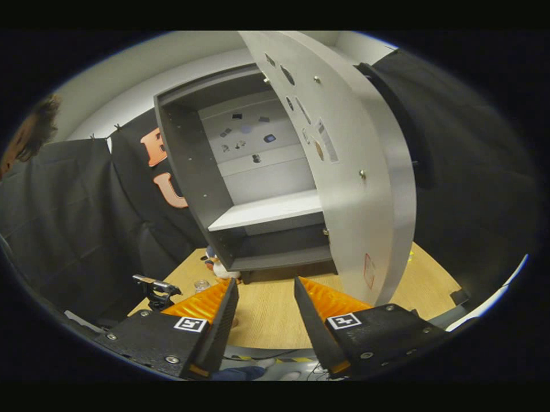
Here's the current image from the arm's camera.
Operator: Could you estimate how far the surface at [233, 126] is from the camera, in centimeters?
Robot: 78.5 cm
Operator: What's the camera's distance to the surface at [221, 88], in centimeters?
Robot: 54.3 cm
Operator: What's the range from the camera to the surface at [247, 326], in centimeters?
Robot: 49.7 cm
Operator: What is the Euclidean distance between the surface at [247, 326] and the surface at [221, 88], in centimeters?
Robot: 100.0 cm
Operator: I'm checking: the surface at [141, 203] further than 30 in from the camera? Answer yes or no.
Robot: yes
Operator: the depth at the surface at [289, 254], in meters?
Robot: 0.711 m
